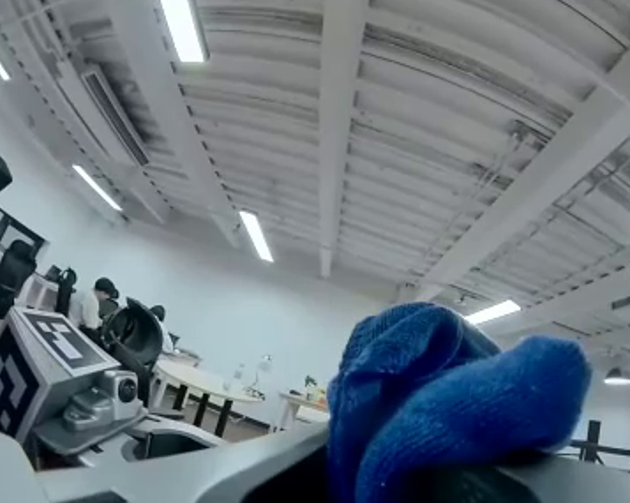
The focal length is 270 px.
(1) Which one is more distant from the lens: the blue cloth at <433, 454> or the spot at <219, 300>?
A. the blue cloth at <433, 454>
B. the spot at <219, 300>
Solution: B.
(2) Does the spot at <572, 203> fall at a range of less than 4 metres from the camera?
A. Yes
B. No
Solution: A.
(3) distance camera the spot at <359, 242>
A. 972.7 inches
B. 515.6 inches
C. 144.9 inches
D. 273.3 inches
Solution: C.
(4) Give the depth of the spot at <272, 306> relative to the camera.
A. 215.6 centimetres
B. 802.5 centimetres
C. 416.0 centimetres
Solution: C.
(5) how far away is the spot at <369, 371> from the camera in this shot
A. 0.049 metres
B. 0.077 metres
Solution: B.
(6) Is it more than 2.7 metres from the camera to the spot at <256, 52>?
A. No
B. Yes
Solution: A.
